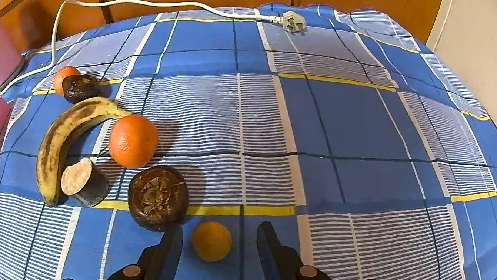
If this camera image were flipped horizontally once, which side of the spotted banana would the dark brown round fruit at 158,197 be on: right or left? Left.
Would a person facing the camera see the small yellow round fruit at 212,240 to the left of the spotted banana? Yes.
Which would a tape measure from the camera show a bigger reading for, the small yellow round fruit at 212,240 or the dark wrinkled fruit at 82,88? The dark wrinkled fruit.
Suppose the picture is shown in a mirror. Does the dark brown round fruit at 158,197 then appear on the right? Yes.
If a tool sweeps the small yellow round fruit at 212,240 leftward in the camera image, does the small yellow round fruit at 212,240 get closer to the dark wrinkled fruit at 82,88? Yes.
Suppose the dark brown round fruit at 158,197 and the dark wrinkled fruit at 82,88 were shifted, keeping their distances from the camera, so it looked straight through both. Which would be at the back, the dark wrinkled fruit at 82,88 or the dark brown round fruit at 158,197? The dark wrinkled fruit.
